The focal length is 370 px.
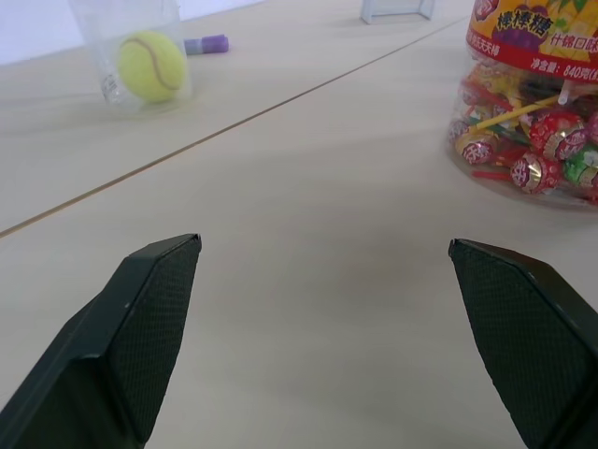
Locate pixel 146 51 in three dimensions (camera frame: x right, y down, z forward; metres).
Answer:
(-0.123, -0.141, 0.295)

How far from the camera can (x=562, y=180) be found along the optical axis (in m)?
0.216

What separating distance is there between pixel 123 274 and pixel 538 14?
23.1 centimetres

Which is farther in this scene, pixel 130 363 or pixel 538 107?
pixel 538 107

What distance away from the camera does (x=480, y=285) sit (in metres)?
0.088

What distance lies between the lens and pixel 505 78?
0.715 feet

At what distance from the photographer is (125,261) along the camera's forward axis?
7.3 centimetres

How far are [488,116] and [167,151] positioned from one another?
0.735 feet

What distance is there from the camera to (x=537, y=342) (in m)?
0.066

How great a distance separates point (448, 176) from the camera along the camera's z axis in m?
0.255

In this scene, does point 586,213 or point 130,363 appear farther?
point 586,213

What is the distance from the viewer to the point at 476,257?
0.090m

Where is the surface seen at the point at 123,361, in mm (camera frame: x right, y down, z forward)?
(-29, 22, 60)

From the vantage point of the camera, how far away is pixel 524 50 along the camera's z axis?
20.0 centimetres

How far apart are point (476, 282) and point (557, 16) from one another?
0.575 feet

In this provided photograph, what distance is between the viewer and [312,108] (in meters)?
0.332

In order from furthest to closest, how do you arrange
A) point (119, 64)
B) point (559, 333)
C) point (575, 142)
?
point (119, 64), point (575, 142), point (559, 333)

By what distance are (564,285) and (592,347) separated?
0.050ft

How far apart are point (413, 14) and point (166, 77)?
499 millimetres

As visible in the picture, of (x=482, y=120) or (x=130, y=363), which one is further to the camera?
(x=482, y=120)

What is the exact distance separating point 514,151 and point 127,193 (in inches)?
9.73

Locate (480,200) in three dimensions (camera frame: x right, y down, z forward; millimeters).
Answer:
(116, -16, 233)

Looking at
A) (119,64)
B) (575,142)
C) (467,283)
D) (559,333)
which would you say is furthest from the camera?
(119,64)
